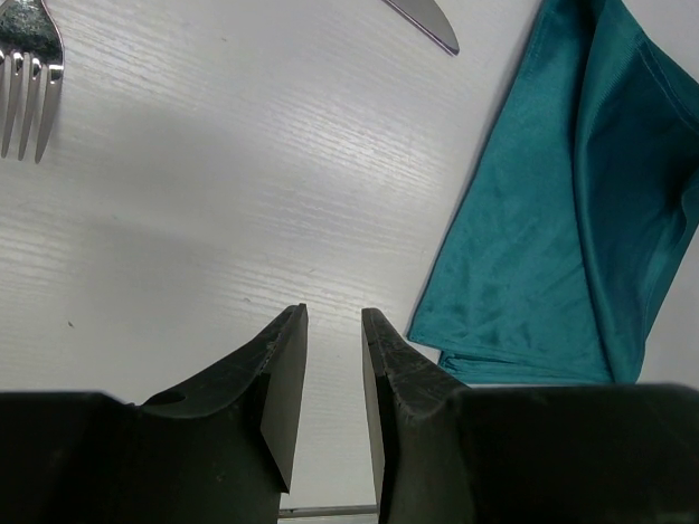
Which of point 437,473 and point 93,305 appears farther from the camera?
point 93,305

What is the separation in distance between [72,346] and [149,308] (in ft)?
0.12

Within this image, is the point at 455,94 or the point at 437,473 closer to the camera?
the point at 437,473

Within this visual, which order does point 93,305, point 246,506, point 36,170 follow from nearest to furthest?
point 246,506 < point 36,170 < point 93,305

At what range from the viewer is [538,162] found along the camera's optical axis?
28.6 cm

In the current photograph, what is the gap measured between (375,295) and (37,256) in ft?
0.56

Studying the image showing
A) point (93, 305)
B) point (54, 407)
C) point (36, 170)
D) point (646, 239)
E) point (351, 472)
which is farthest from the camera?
point (646, 239)

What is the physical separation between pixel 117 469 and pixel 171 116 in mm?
185

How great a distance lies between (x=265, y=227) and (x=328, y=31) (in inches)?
3.91

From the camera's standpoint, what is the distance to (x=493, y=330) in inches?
12.36

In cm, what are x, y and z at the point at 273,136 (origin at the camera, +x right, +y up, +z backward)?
(-3.7, 6.1, -21.3)

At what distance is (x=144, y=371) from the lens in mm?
220

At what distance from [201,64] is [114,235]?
86 millimetres

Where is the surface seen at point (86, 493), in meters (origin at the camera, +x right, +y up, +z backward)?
(-0.021, -0.018, -0.034)

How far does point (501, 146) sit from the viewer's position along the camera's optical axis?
0.27 meters

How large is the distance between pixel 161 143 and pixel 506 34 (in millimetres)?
198

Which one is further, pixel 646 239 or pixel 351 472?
pixel 646 239

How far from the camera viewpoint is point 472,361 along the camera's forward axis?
0.31 meters

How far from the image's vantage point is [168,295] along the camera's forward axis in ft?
0.70

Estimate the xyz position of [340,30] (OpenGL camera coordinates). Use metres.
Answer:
(-0.004, 0.112, -0.211)

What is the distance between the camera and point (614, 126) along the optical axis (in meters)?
0.30

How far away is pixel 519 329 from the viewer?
32.5 cm

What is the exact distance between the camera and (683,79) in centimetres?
31.3
